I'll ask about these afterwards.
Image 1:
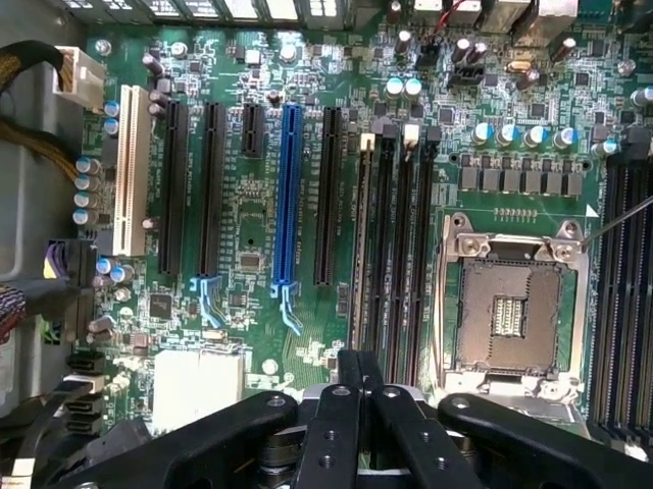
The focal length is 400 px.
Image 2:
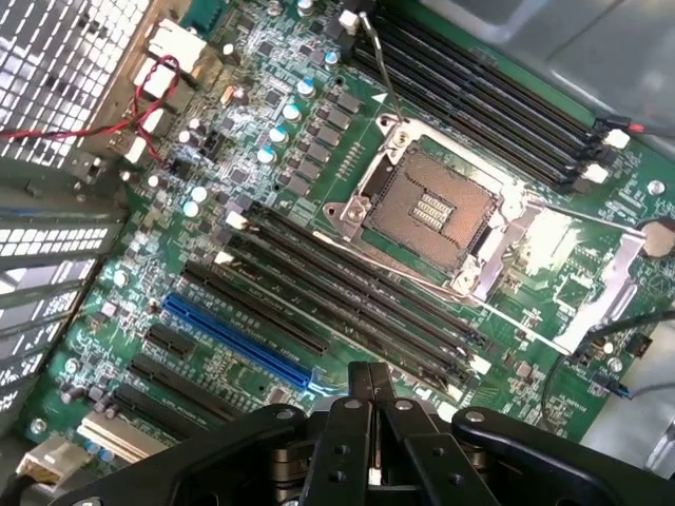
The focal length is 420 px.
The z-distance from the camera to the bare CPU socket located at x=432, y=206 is 22.7 cm.
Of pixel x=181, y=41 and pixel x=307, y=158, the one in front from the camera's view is pixel x=181, y=41.
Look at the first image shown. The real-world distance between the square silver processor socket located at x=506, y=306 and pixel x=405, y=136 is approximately 10.0 cm.
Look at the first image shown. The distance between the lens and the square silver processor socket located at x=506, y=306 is 20.4 cm.
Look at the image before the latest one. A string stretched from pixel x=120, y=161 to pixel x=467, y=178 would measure 17.4 cm.
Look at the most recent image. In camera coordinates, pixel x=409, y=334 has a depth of 23.1 cm.
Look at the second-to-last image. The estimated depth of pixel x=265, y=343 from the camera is 21.3 cm.
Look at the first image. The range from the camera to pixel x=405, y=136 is 18.8 cm.
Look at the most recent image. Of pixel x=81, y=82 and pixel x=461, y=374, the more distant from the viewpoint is pixel x=461, y=374.
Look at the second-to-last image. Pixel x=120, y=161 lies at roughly 20.0 cm from the camera.
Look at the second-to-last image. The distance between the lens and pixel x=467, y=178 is 20.0 cm.
